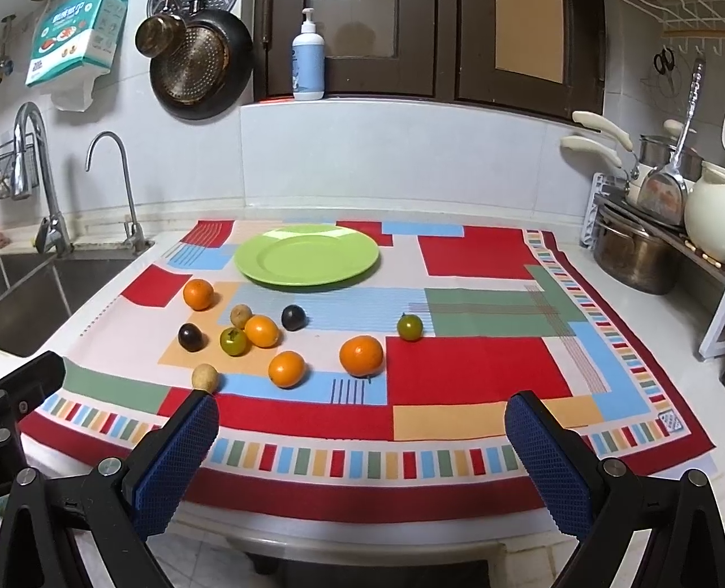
**Quick one: depth of the empty green plate near (307, 256)? Measure in millimeters.**
The camera is 536 millimetres from the empty green plate near (307, 256).

**camera to the colourful cloth near (476, 369) distance pls
Measure in millimeters.**
About 329 millimetres.

**Quick sanity check: the spot at pixel (583, 90) more than 300 millimetres out from the camera? Reply YES or NO.**
YES.

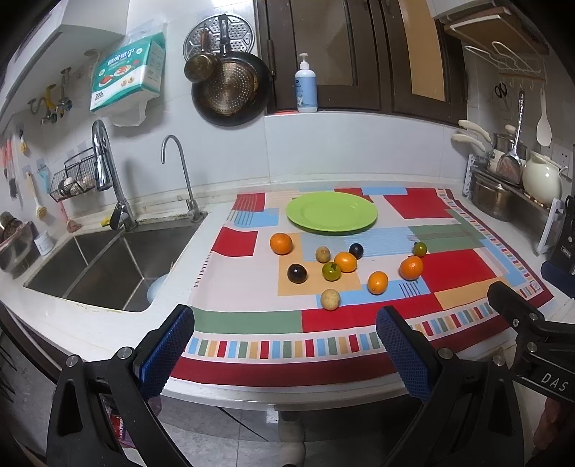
**Quick one: depth of the spot at pixel (151, 223)? Measure in millimeters.**
The camera is 617 millimetres from the spot at pixel (151, 223).

**camera to the fruits near (341, 266) distance pls
Measure in millimeters.**
About 337 millimetres.

**Quick sanity check: the spot at pixel (241, 177) more than 1000 millimetres out from the camera? Reply YES or NO.**
NO.

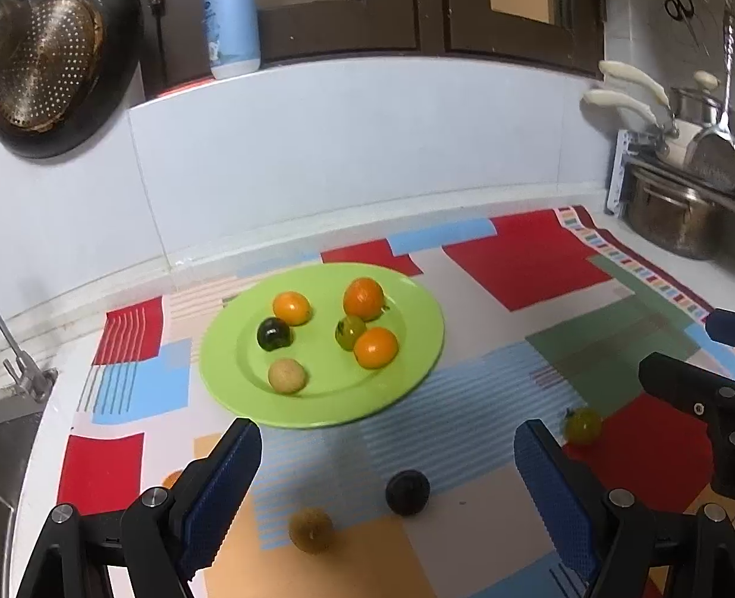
**Quick one: depth of the tan fruit near (310, 528)? Measure in millimeters.**
The camera is 164 millimetres from the tan fruit near (310, 528).

**camera to the dark fruit near (407, 492) distance pls
Measure in millimeters.**
About 180 millimetres.

**Quick sanity check: the spot at pixel (250, 70) more than 570 millimetres out from the camera? Reply YES or NO.**
NO.

